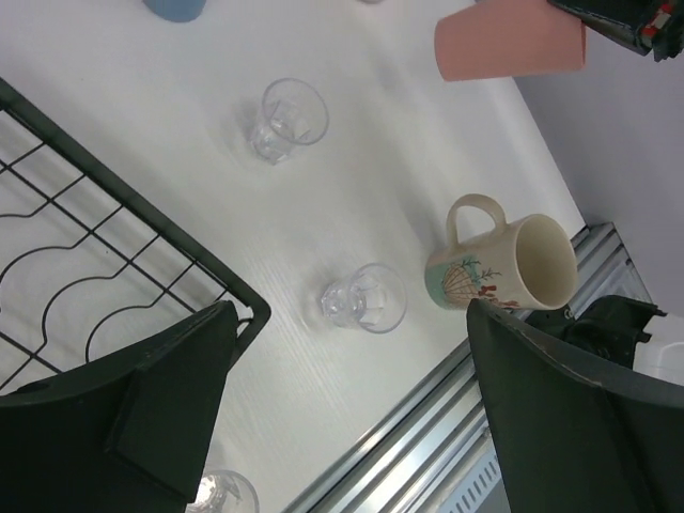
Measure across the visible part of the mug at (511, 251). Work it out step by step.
True size: about 13.6 cm
Edge pixels: (440, 251), (573, 252)
Size in the image = sqrt((573 - 440)^2 + (252 - 251)^2) = 133 px
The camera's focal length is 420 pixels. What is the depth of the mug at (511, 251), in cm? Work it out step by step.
Depth = focal length * true size / size in the image = 420 * 13.6 / 133 = 42.9 cm
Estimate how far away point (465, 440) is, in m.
0.482
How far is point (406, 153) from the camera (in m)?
0.519
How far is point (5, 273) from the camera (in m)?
0.289
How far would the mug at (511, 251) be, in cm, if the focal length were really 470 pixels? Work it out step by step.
Depth = focal length * true size / size in the image = 470 * 13.6 / 133 = 48.1 cm
